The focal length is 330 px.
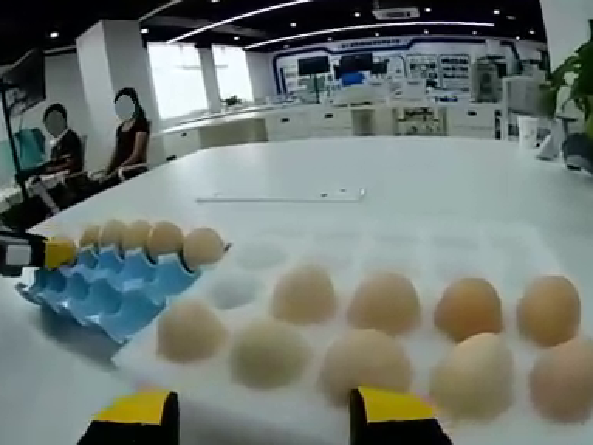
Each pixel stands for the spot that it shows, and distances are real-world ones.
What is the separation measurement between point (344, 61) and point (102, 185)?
4619mm

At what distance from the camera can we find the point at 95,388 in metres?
0.180

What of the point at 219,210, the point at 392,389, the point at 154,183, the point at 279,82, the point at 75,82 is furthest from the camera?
the point at 279,82

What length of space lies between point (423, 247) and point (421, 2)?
6.919 meters

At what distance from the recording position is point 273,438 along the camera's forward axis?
124mm

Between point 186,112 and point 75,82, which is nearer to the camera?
point 75,82

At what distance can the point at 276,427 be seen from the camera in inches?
4.90

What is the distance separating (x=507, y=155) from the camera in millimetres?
663

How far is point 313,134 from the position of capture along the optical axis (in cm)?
275.1

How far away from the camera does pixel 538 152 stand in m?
0.685

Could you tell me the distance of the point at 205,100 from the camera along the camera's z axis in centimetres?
592.6

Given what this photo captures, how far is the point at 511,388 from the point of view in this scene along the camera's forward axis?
0.372 feet

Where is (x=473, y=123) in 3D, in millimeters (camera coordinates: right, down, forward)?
(1417, -797, 2253)

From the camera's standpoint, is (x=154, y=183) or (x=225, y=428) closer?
(x=225, y=428)

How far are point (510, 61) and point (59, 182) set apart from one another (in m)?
7.756

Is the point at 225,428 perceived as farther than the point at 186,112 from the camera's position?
No

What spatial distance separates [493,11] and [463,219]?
7.177m

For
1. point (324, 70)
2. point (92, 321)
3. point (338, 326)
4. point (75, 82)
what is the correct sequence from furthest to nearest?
point (324, 70)
point (75, 82)
point (92, 321)
point (338, 326)

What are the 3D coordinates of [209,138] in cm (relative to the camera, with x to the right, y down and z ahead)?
(-90.7, -90.0, 331.4)

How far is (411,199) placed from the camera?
0.458 metres

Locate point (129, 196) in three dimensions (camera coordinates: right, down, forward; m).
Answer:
(-0.408, -0.069, 0.726)

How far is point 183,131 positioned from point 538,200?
11.255 ft

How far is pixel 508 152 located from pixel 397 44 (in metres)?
6.444
